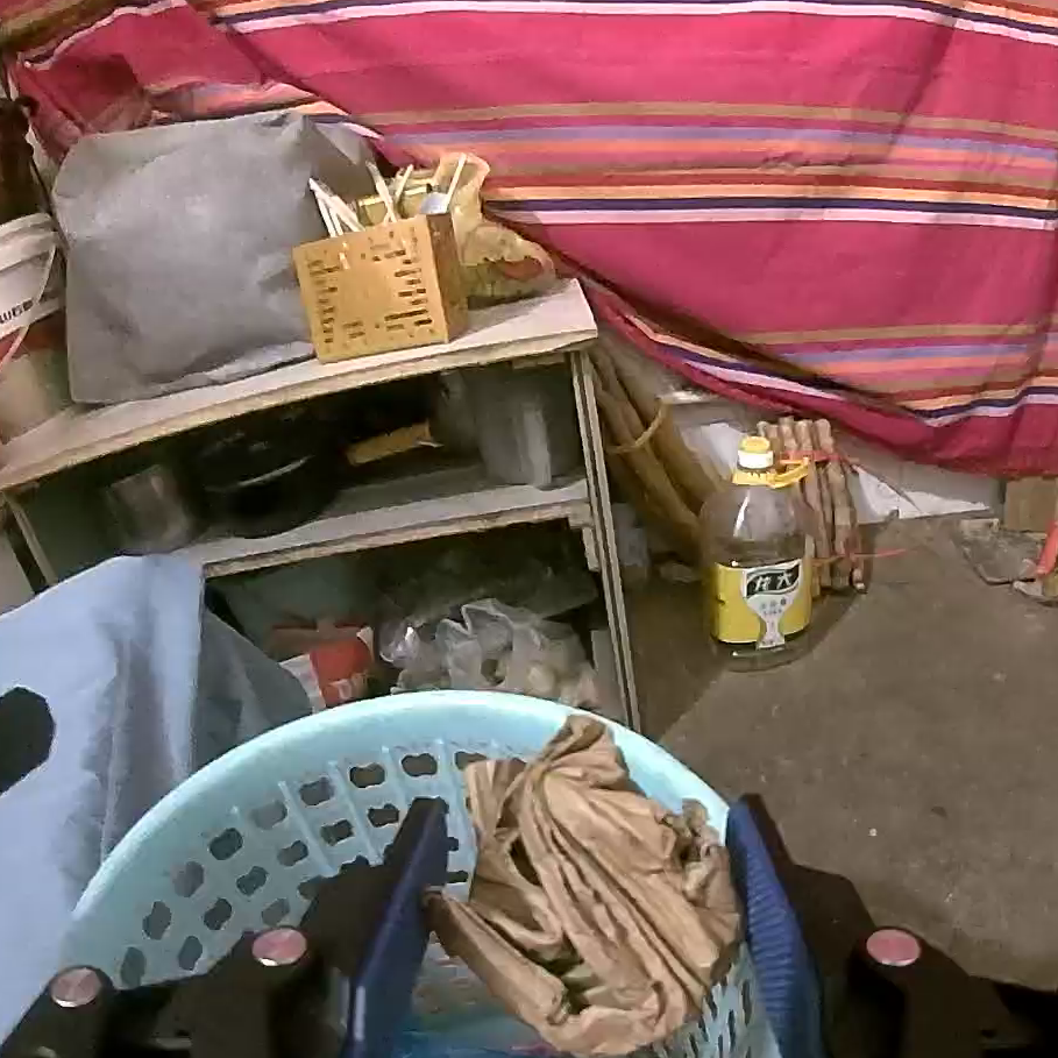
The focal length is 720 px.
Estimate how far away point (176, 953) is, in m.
0.237
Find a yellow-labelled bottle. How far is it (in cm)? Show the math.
Pixel: (757, 524)
Opposite edges: (703, 555), (811, 548)
Size in the image = √((811 - 703)² + (555 - 548)²) = 108 px
Actual size ≈ 15.8 cm
Distance = focal length × actual size / size in the image = 720 × 15.8 / 108 = 105.3 cm
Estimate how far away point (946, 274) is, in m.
0.949
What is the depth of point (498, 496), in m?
0.812
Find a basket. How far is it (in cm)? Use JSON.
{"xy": [233, 849], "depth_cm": 26.7}
